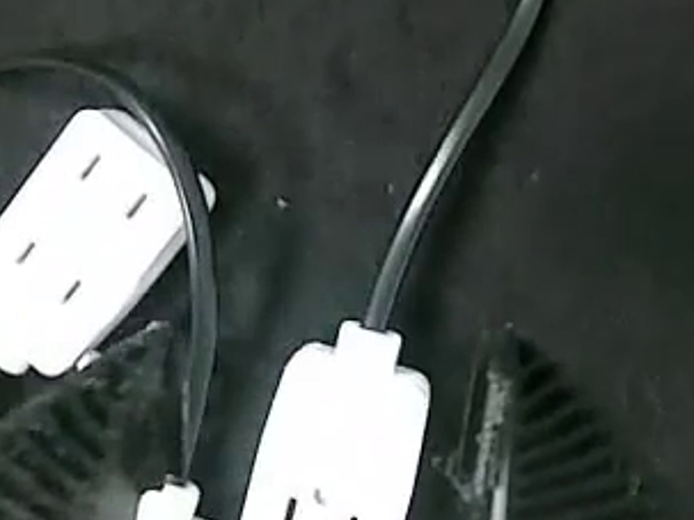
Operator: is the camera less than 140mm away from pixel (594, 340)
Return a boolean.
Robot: false
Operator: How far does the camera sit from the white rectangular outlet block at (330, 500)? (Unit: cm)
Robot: roughly 19.6cm
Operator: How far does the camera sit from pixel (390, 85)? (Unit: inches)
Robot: roughly 8.2in
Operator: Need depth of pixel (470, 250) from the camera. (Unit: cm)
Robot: roughly 20.9cm
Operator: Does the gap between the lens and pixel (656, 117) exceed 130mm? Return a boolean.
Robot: true
